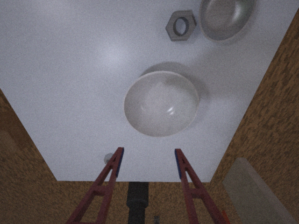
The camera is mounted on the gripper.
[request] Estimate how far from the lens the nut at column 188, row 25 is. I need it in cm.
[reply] The nut at column 188, row 25 sits about 19.4 cm away.
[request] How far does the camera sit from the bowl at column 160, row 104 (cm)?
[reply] Roughly 28.0 cm from the viewpoint.
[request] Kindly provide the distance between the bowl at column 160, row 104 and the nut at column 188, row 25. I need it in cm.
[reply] About 15.1 cm, straight-line.
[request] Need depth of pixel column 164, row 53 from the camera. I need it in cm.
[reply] The depth is 23.0 cm.
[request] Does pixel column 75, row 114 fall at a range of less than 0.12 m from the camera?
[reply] No
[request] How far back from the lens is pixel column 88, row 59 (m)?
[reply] I'd say 0.234 m.
